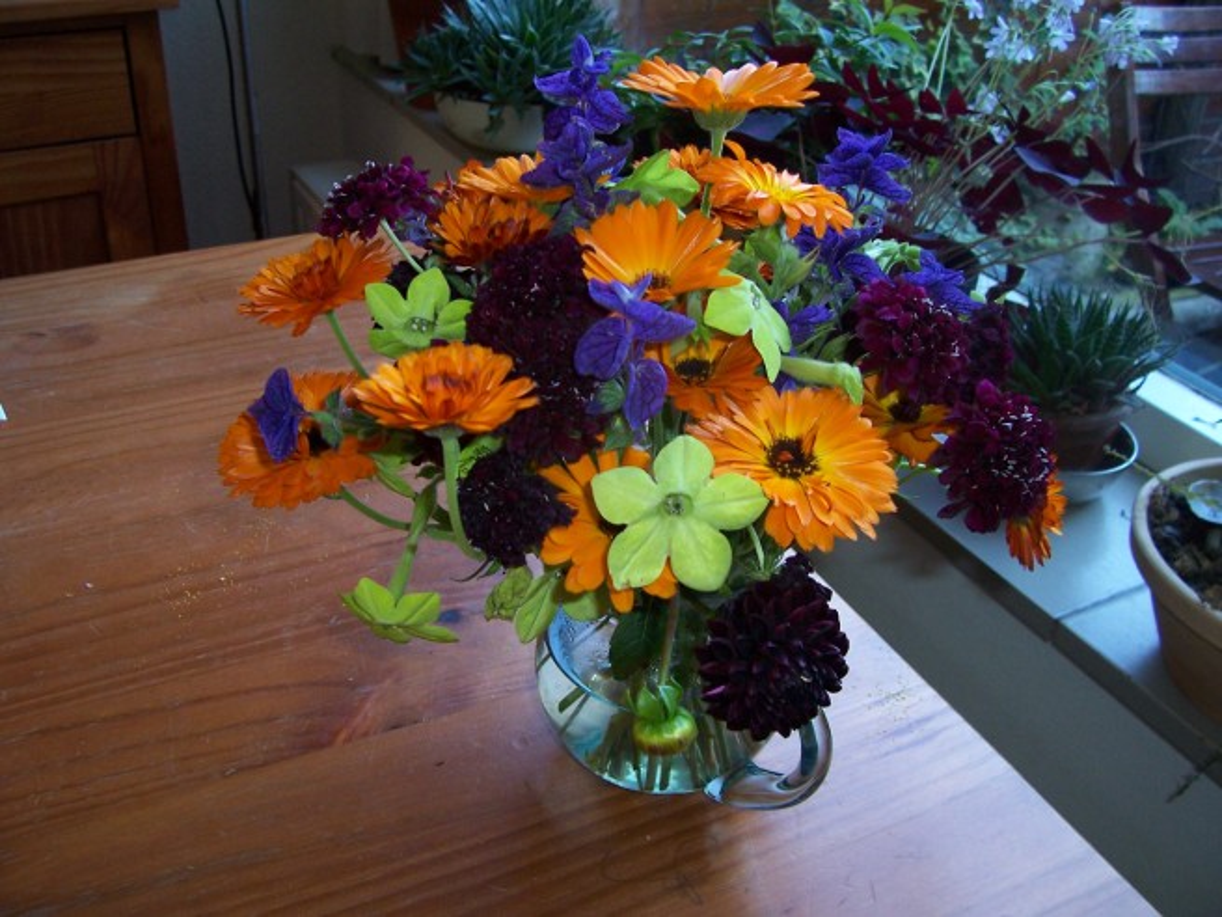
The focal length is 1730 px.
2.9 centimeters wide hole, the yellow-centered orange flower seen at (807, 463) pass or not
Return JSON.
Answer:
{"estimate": false}
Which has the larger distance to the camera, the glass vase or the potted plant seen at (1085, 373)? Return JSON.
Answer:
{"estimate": "potted plant"}
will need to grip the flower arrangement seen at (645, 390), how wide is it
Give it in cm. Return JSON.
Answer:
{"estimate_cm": 28.7}
